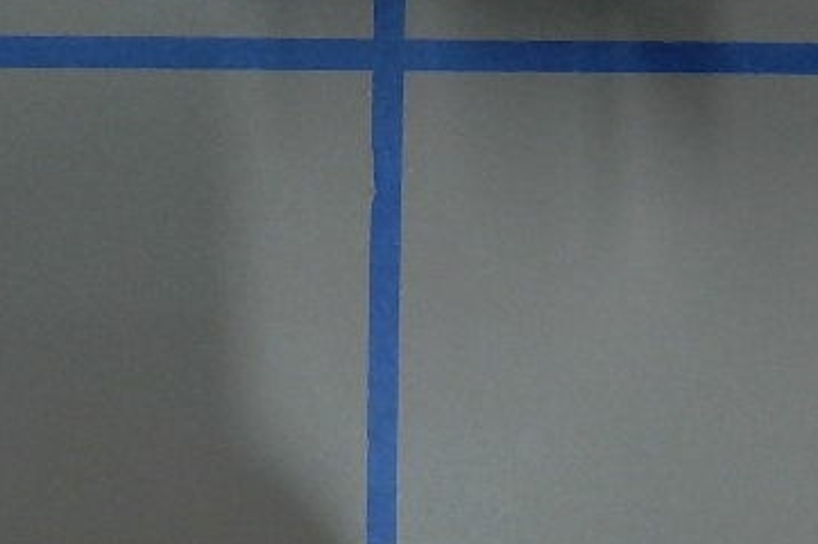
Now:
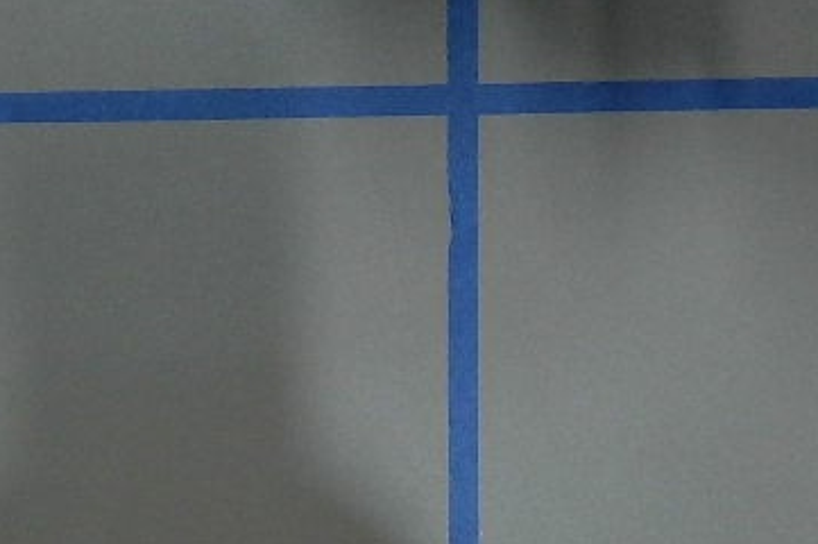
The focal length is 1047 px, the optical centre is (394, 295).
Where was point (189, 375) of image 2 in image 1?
[103, 331]
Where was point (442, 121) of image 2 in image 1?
[368, 76]
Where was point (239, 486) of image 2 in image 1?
[152, 445]
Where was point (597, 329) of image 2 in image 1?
[520, 292]
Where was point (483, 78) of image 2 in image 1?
[410, 32]
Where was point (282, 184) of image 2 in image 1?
[202, 137]
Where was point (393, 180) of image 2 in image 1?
[316, 135]
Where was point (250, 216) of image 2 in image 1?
[169, 169]
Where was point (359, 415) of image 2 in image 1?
[277, 375]
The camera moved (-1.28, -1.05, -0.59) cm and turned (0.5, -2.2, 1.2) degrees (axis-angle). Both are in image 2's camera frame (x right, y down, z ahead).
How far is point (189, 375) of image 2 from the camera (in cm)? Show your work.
In image 1: (103, 331)
Lens distortion: small
Corrected for the turn = (103, 331) rotated by (-0.5, 2.2, -1.2) degrees = (147, 345)
Shift in x = 147 - 189 = -42 px
Pixels from centre = 147 - 394 = -247 px
Depth = (focal length × move right - pixels from centre × move ahead) / shift = (1047 × (-1.28) - (-247) × (-0.59)) / (-42) = (-1340.16 - 145.73) / (-42) = -1485.89 / (-42) = 35.4 cm
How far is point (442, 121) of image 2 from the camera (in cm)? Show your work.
In image 1: (368, 76)
Lens distortion: small
Corrected for the turn = (368, 76) rotated by (-0.5, 2.2, -1.2) degrees = (404, 86)
Shift in x = 404 - 442 = -38 px
Pixels from centre = 404 - 394 = 10 px
Depth = (focal length × move right - pixels from centre × move ahead) / shift = (1047 × (-1.28) - 10 × (-0.59)) / (-38) = (-1340.16 - (-5.9)) / (-38) = -1334.26 / (-38) = 35.1 cm
